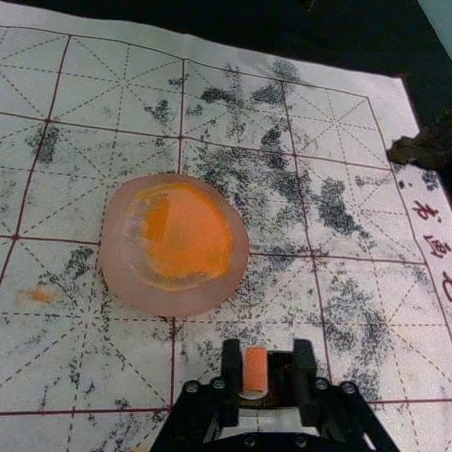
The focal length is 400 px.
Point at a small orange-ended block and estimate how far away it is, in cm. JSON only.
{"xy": [253, 370], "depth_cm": 15.4}
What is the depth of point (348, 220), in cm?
32.0
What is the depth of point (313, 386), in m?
0.146
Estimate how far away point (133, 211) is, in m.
0.257
